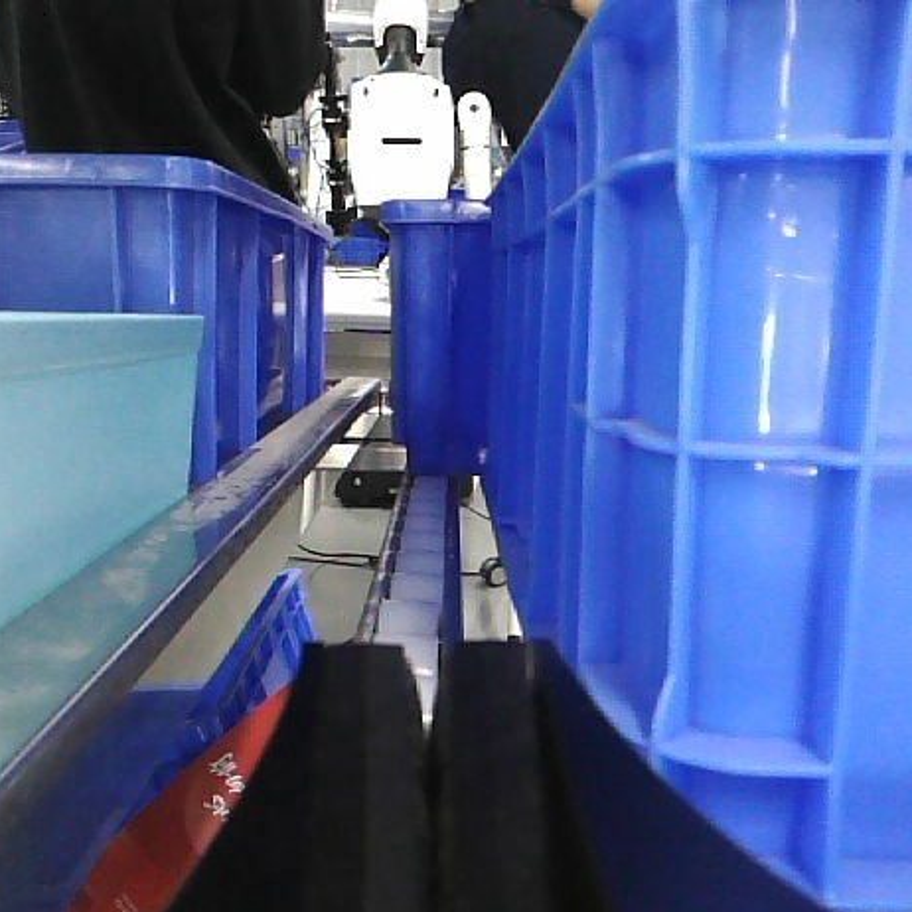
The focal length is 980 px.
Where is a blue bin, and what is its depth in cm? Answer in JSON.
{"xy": [443, 281], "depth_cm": 58.9}
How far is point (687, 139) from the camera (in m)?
0.177
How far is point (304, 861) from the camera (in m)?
0.076
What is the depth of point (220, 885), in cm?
7.4
